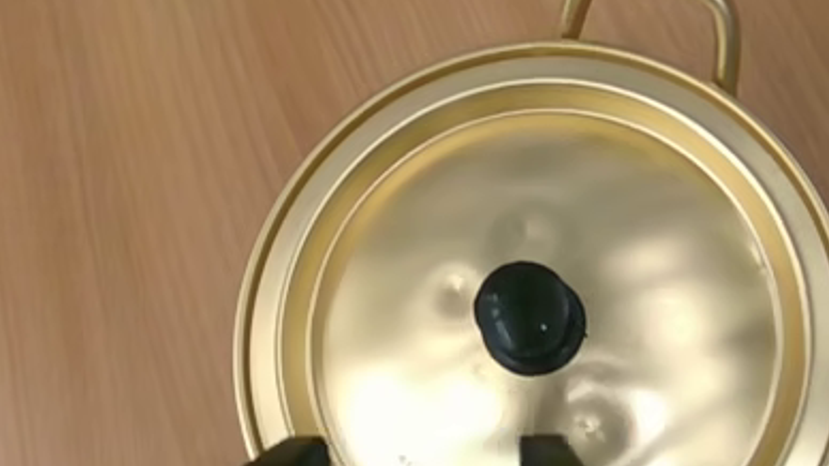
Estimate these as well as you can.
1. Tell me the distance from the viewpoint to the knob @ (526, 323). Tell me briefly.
0.202 m.
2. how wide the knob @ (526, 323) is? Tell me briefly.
Maybe 0.029 m.
